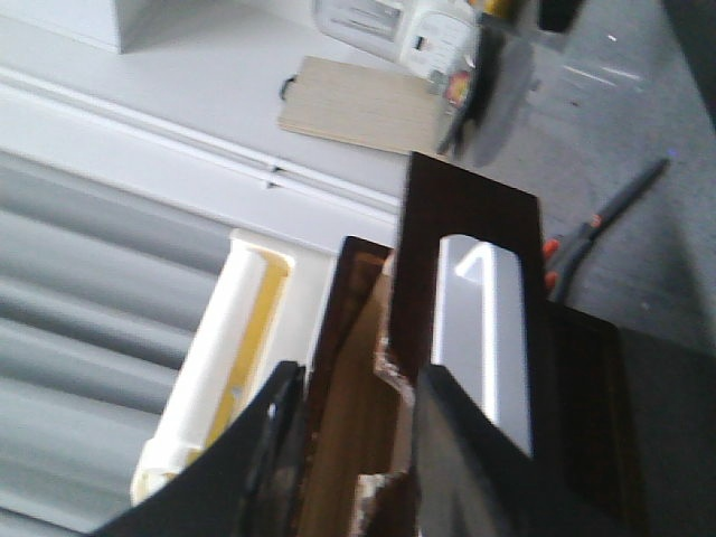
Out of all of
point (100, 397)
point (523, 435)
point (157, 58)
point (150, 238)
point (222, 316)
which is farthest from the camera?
point (157, 58)

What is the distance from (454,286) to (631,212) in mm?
262

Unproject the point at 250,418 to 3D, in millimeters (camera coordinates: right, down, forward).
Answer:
(-17, 27, 87)

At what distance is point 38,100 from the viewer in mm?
1021

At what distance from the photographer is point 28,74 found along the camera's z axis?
1.053 metres

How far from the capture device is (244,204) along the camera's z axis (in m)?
1.041

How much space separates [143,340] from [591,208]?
0.677 meters

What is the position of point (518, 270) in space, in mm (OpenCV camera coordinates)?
(62, 9, 215)

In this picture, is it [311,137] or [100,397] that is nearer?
[100,397]

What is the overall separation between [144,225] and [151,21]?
524 millimetres

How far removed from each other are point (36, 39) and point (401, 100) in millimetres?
763

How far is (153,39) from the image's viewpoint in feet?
3.945

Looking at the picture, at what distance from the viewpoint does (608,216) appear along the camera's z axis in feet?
1.476

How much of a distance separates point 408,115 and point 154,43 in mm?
573

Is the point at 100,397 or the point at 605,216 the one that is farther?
the point at 100,397

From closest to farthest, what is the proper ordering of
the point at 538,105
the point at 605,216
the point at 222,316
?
the point at 222,316, the point at 605,216, the point at 538,105

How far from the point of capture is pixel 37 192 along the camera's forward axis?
970mm

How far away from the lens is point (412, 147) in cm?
121.3

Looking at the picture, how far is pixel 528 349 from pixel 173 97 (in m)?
1.070

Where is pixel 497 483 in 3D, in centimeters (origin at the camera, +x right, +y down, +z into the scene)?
(1.8, 3.1, 7.2)

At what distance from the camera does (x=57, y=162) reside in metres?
0.983

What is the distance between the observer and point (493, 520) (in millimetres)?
63

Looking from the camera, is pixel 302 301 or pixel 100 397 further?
pixel 100 397
